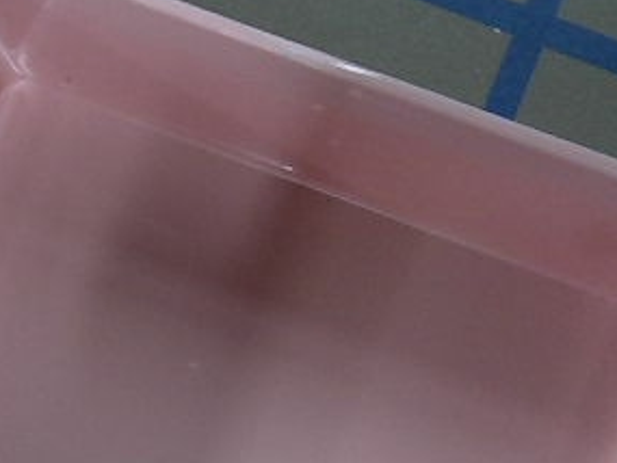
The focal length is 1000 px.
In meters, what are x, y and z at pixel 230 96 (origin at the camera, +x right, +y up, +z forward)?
(-0.020, 0.035, 0.259)

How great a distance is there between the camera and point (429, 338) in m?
0.313

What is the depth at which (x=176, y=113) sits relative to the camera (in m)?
0.294

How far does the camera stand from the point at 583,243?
0.910ft

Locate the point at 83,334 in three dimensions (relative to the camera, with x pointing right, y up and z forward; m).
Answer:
(-0.070, -0.032, 0.305)

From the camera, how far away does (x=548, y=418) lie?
0.313m

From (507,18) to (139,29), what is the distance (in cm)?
14.1

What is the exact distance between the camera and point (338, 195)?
12.32 inches

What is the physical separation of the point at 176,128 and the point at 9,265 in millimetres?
67

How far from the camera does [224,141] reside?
0.305 meters

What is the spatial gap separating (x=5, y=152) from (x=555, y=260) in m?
0.170

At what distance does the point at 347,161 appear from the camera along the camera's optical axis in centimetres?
28.0

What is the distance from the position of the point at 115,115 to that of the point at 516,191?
12.7 centimetres

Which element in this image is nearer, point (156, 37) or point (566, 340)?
point (156, 37)

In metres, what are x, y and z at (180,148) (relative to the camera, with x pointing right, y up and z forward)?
(-0.040, 0.026, 0.312)

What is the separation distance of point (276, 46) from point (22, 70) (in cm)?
11.8

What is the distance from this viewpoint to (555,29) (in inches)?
12.93

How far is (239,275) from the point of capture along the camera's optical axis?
1.017 ft
